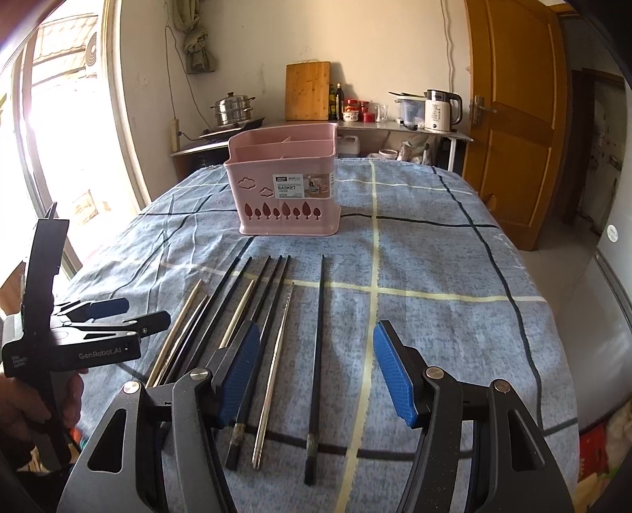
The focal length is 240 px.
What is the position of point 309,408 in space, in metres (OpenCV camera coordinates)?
(-0.003, 0.104, 0.155)

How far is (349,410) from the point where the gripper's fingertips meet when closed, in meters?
0.075

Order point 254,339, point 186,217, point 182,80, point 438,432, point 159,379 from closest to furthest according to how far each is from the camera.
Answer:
point 438,432 → point 254,339 → point 159,379 → point 186,217 → point 182,80

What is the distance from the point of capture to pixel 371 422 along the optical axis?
0.462 ft

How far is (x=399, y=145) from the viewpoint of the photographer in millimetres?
1461

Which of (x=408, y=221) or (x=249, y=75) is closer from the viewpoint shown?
(x=408, y=221)

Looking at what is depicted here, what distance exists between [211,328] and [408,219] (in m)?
0.303

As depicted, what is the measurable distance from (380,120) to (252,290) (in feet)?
4.980

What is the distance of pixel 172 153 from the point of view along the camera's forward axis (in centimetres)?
132.2

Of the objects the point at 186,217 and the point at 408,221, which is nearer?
the point at 408,221

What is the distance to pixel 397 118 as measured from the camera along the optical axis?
4.449 feet

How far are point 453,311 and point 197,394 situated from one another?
225 mm

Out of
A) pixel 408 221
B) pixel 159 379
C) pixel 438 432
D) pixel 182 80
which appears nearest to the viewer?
pixel 438 432

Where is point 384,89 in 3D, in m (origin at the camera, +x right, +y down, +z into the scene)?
(0.464, -1.161, 1.248)

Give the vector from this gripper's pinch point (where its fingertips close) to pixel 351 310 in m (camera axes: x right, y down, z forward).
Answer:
(0.034, 0.006, 0.093)

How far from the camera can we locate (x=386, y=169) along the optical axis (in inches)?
20.74

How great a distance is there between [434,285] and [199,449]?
249 mm

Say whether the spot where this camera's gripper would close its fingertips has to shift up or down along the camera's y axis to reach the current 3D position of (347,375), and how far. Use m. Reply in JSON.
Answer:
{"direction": "down", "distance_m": 0.049}

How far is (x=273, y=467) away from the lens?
0.392ft

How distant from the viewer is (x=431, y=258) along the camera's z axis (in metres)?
0.267

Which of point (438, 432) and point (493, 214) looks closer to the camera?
point (438, 432)

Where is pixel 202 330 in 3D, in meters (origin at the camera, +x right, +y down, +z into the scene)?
(-0.111, 0.064, 0.217)

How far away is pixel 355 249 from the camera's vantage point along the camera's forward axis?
0.293 meters

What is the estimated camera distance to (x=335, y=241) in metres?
0.309

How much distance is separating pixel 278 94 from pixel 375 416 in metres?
1.855

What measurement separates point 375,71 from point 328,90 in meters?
0.350

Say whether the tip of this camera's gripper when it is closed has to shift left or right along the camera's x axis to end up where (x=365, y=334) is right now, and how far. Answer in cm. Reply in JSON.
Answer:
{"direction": "right", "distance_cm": 4.3}
